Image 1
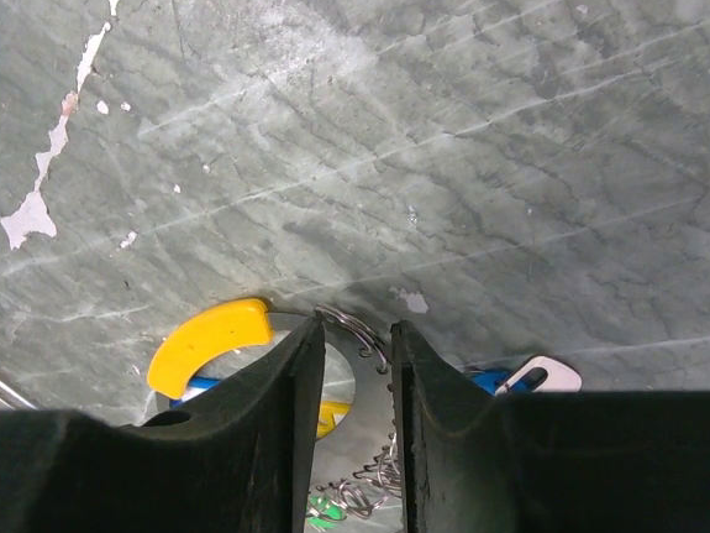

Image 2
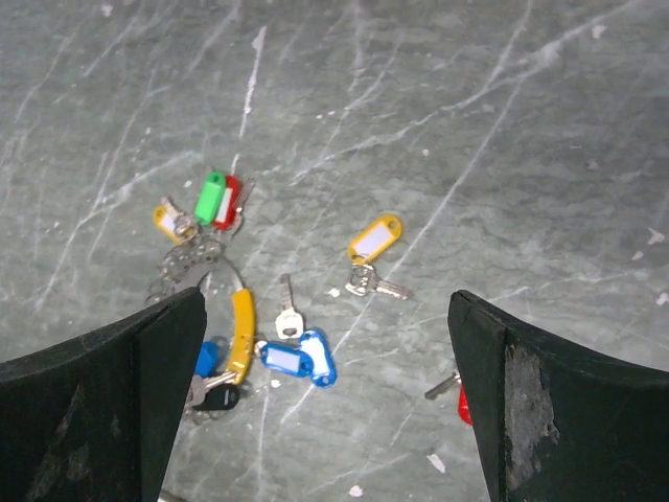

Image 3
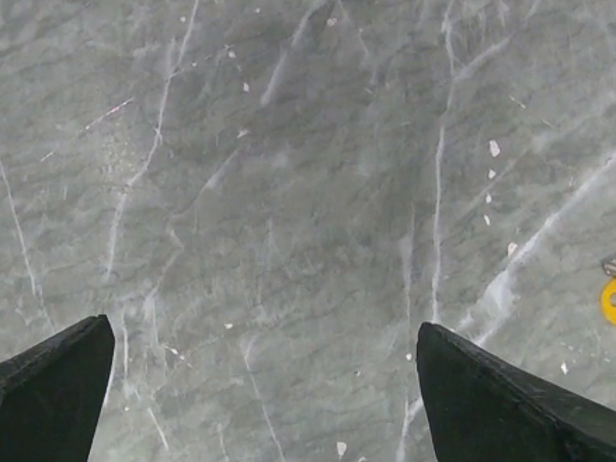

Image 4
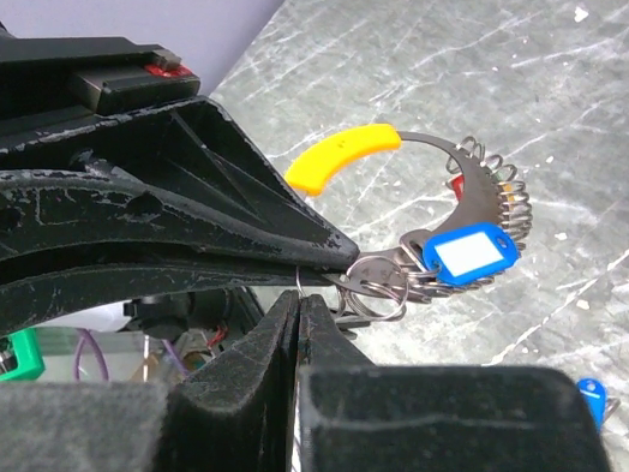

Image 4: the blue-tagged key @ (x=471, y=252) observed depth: 18.2 cm.
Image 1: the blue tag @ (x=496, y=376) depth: 15.4 cm.
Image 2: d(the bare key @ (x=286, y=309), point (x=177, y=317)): 22.1 cm.
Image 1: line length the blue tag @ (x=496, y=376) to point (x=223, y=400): 9.8 cm.
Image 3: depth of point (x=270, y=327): 23.7 cm.
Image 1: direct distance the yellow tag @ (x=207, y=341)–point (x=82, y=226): 6.2 cm.
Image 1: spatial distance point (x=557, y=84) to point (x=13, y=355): 27.6 cm.
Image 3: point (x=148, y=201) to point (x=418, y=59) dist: 13.4 cm.
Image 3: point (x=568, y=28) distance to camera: 24.9 cm.
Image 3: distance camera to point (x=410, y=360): 23.6 cm.
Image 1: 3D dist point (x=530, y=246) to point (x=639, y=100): 4.3 cm.
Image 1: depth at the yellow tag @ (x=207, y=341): 18.2 cm.
